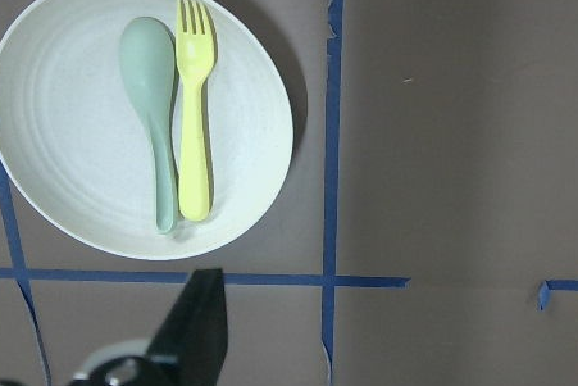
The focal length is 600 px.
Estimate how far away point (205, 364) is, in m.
0.127
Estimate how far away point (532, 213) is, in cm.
44.7
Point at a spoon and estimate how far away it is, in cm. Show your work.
Location: (146, 46)
Edge pixels: (143, 17), (160, 233)
Size in pixels = √((160 - 143)² + (233 - 17)²) = 217 px
Physical size ≈ 15.1 cm
Distance = focal length · physical size / size in pixels = 600 · 15.1 / 217 = 41.8 cm
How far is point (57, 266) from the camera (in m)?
0.463
